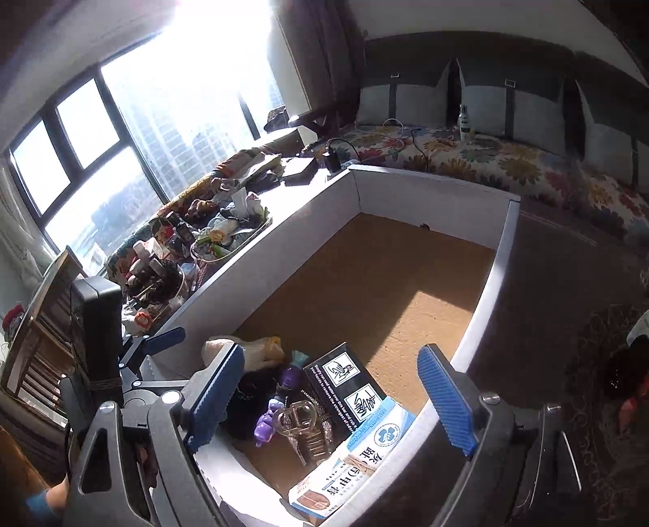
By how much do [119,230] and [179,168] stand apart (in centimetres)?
107.4

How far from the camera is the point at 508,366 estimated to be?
0.222 meters

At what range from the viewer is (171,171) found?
233.0 centimetres

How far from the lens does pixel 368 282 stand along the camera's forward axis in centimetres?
36.5

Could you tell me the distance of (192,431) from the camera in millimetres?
61

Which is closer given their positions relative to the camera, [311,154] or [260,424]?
[260,424]

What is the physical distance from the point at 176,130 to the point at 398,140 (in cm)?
265.7

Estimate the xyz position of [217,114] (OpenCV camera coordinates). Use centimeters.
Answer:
(-139.1, -205.2, 239.9)

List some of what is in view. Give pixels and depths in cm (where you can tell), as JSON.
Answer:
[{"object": "clear glittery clip", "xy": [300, 422]}, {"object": "purple toy", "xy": [269, 422], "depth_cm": 21.8}, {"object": "black carton", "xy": [344, 385], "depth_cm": 23.4}, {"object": "blue-white packet", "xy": [356, 454], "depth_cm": 16.6}]

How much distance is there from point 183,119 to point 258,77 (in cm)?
112.6

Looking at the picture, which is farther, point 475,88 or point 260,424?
point 475,88

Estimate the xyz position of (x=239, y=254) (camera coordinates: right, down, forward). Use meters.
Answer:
(-0.125, -0.033, 0.335)

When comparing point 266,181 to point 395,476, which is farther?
point 266,181

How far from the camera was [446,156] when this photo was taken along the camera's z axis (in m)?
0.752

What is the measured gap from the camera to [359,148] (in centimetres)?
99.1

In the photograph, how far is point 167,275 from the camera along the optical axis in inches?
21.39

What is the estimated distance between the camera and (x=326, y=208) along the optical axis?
16.63 inches

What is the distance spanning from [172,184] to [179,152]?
399 millimetres
